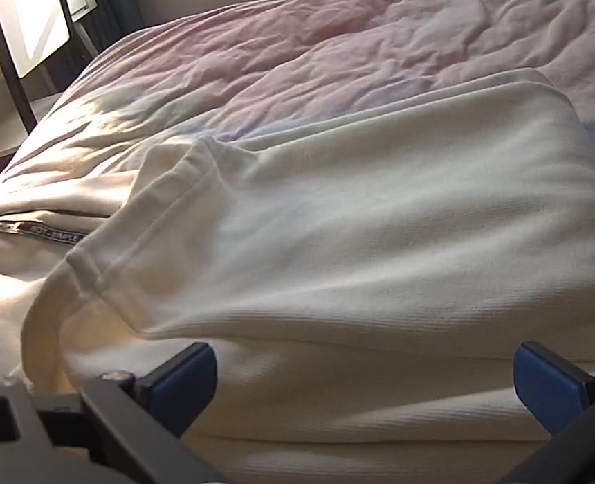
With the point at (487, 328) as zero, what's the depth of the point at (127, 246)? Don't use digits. Nine centimetres.
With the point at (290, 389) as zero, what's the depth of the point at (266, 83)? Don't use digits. Thirty-one centimetres.
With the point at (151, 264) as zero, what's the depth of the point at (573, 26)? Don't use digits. Sixteen centimetres.
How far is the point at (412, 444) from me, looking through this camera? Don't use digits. Seventeen centimetres.
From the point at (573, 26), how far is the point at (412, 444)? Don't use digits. Forty-three centimetres.
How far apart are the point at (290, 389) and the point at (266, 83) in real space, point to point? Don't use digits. Thirty-seven centimetres.
